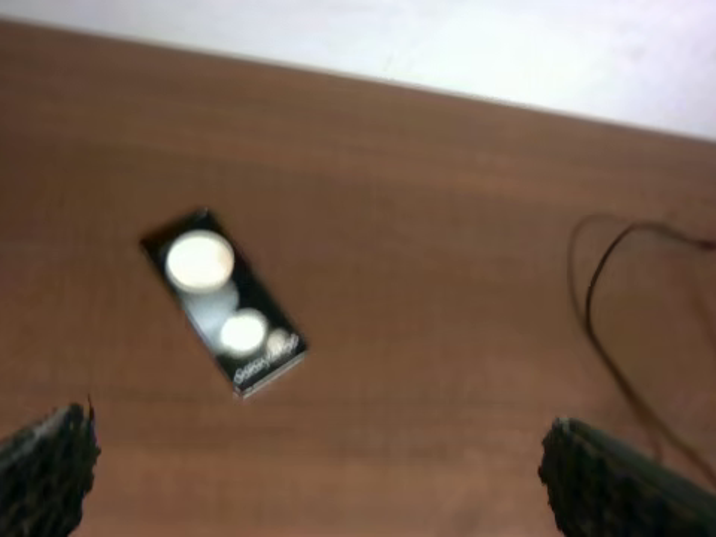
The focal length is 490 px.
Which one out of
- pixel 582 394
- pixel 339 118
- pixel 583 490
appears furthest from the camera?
pixel 339 118

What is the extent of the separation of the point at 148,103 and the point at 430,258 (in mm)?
335

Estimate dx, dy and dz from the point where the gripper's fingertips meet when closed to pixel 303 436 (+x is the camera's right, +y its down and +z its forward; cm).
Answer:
(-3.6, 9.8, 28.3)

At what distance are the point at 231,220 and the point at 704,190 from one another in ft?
1.937

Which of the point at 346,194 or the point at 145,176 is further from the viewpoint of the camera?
the point at 346,194

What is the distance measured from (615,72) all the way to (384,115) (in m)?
0.271

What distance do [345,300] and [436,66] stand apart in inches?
12.02

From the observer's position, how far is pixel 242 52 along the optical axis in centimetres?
54.1

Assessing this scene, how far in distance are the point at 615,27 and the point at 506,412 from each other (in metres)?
0.416

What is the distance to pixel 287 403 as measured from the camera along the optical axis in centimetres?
38.7

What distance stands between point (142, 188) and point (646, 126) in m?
0.626

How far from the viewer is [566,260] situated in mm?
527

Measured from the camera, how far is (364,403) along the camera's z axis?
40.2 cm

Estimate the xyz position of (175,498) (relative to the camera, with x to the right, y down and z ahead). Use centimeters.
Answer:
(-13.0, 16.4, 33.6)

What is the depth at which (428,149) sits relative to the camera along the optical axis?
55.9 centimetres

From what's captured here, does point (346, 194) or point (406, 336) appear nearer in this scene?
point (406, 336)

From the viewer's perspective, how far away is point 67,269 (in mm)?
395

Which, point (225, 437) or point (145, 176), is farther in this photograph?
point (145, 176)

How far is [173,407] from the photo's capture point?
1.194 feet

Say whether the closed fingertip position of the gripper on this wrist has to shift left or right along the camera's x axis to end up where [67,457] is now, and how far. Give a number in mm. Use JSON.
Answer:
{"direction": "left", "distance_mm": 45}

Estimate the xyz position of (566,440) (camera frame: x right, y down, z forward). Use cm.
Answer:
(4.0, 3.3, 9.5)

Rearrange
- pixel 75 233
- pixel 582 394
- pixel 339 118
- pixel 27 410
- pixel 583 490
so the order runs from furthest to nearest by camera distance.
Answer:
pixel 339 118 → pixel 582 394 → pixel 75 233 → pixel 27 410 → pixel 583 490

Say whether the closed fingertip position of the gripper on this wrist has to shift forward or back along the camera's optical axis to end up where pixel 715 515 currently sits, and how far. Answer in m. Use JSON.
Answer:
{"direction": "back", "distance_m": 0.032}

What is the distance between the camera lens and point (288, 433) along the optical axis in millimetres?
377

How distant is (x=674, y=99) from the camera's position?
61.2 cm

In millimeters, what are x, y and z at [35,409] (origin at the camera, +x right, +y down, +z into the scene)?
(-238, 104, 340)

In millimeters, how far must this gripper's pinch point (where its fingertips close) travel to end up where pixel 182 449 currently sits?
303
